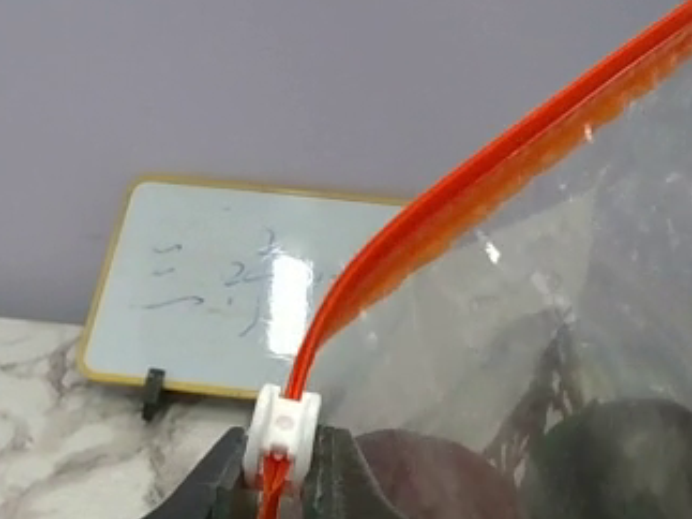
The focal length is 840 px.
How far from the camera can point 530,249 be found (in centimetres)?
18.1

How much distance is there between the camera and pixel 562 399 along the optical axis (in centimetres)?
19.1

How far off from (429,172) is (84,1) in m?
0.336

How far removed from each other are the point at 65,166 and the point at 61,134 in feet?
0.101

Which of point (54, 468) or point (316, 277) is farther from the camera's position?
point (316, 277)

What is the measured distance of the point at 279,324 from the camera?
27.72 inches

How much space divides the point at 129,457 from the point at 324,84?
36.1cm

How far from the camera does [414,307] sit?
0.161 metres

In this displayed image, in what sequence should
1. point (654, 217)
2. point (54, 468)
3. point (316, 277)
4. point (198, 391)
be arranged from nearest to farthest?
point (654, 217) < point (54, 468) < point (198, 391) < point (316, 277)

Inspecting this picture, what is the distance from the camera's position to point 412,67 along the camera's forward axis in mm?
746

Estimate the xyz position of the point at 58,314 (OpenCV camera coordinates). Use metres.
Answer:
(-0.297, 0.057, 0.859)

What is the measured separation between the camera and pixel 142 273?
0.730 m

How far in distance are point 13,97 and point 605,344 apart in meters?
0.701

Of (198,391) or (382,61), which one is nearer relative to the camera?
(198,391)

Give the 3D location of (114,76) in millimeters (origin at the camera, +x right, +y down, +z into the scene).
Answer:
(-207, -162, 761)

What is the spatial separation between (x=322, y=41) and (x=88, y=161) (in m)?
0.246

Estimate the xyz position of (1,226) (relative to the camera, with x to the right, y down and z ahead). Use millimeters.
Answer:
(-340, -32, 823)

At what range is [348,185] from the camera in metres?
0.791

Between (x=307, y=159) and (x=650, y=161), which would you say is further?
(x=307, y=159)

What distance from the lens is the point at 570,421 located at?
0.633 ft

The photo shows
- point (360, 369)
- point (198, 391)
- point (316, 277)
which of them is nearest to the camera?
point (360, 369)

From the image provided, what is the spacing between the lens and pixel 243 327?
70.2 cm
